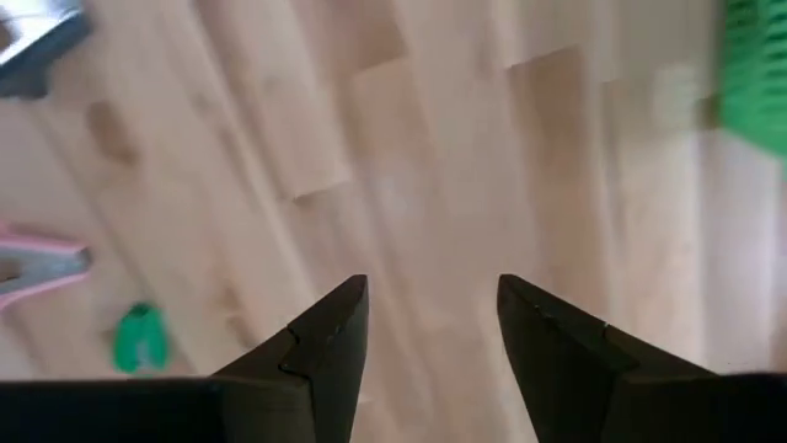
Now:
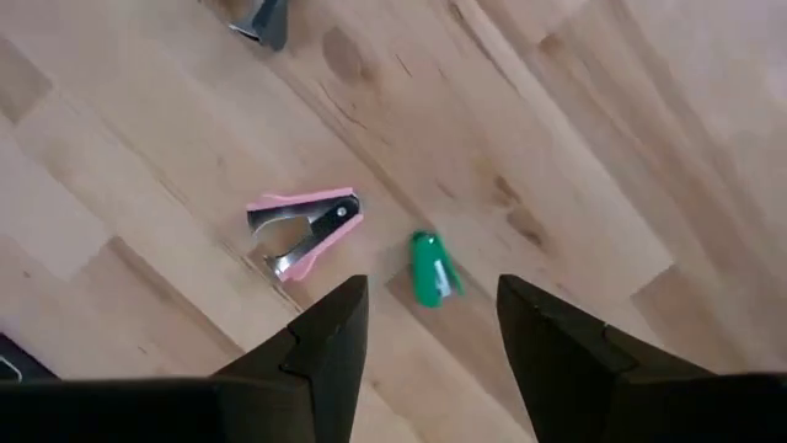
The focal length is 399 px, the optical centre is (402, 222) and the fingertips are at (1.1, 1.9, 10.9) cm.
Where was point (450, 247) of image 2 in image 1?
[172, 324]
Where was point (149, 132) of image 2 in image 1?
out of view
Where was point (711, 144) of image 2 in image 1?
[417, 327]
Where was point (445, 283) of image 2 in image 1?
[146, 357]
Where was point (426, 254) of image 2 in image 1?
[140, 324]
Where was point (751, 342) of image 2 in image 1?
out of view
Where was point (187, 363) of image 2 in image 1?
out of view
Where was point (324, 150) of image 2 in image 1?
[65, 202]
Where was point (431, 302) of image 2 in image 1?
[128, 366]
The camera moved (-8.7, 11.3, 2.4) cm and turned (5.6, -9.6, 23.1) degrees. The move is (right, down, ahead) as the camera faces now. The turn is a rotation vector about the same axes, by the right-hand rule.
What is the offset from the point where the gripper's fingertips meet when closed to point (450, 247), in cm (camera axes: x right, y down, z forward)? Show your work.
Match in image 1: (172, 324)
Lens distortion: small
With the camera's turn undone = (172, 324) rotated by (-5.6, 9.6, -23.1) degrees = (308, 425)
Shift in y = 425 - 247 = 178 px
Pixels from centre = 425 - 222 = 203 px
Depth = (focal length * move down - pixels from centre * move ahead) / shift = (399 * 11.3 - 203 * 2.4) / 178 = (4508.7 - 487.2) / 178 = 4021.5 / 178 = 22.6 cm
Right of the camera = (x - centre x) * depth / focal length = (450 - 402) * 22.6 / 399 = 2.7 cm
Down from the camera = (y - centre y) * depth / focal length = (247 - 222) * 22.6 / 399 = 1.4 cm
From the fingertips = (right, down, depth) - fingertips = (2.7, 1.4, 22.6) - (1.1, 1.9, 10.9) = (1.6, -0.5, 11.7) cm
Between the fingers? no
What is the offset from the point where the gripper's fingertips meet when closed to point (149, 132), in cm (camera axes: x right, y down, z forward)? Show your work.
Match in image 1: out of view, so can't triangulate
Estimated depth ≈ 20.5 cm
Right of the camera ≈ -13.2 cm
Down from the camera ≈ -4.7 cm
From the fingertips = (right, down, depth) - fingertips = (-13.2, -4.7, 20.5) - (1.1, 1.9, 10.9) = (-14.3, -6.6, 9.6) cm
Between the fingers? no
